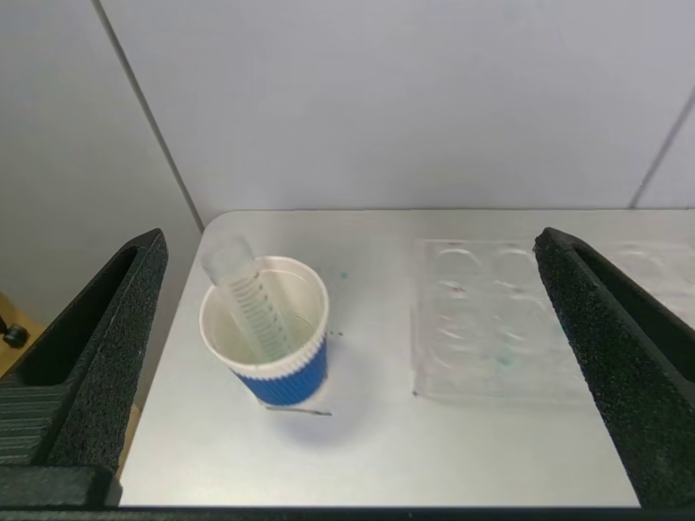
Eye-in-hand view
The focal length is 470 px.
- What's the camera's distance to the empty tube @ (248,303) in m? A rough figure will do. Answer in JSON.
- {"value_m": 0.30}
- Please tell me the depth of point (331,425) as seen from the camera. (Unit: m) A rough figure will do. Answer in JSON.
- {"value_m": 0.33}
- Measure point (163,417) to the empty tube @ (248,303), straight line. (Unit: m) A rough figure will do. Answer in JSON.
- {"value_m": 0.13}
